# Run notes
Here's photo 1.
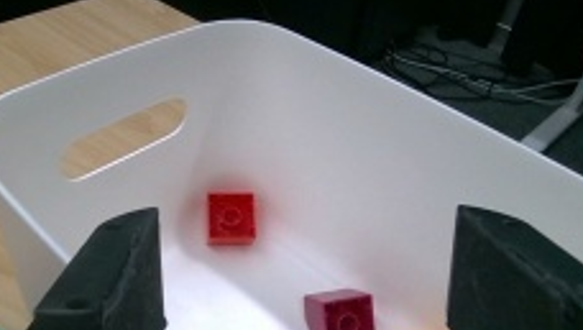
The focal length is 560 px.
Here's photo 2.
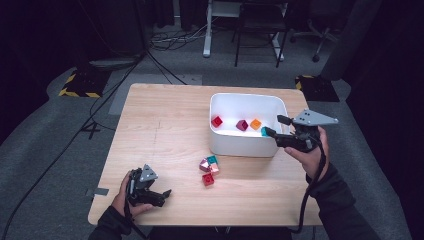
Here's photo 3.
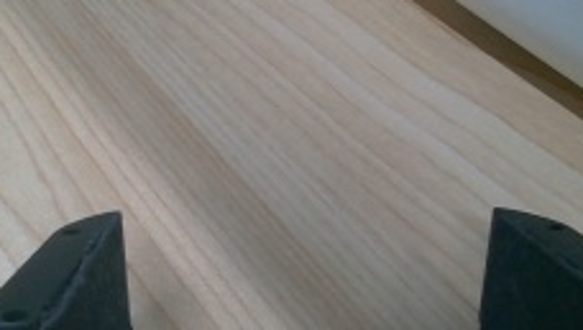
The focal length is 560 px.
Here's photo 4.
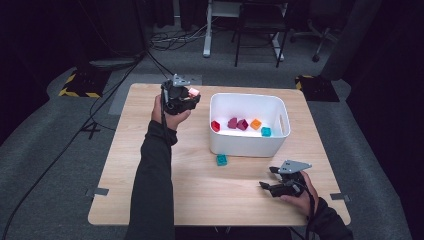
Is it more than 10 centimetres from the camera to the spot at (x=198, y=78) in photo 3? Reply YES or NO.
YES.
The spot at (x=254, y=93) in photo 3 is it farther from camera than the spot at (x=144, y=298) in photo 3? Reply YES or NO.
YES.
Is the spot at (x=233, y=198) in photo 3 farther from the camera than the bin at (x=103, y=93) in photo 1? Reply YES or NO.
NO.
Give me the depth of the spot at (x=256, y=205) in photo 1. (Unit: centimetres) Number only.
37.8
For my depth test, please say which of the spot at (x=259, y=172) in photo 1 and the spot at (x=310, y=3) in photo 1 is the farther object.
spot at (x=310, y=3) in photo 1
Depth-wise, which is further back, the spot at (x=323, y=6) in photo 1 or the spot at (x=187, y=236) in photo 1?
spot at (x=323, y=6) in photo 1
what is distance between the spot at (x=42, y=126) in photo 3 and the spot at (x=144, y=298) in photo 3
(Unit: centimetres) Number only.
5.0
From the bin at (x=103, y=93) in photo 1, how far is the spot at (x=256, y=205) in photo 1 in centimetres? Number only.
14.2
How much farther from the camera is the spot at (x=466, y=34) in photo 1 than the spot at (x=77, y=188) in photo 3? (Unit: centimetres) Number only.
220.7
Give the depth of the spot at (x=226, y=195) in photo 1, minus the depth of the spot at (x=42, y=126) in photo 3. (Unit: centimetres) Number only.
24.0
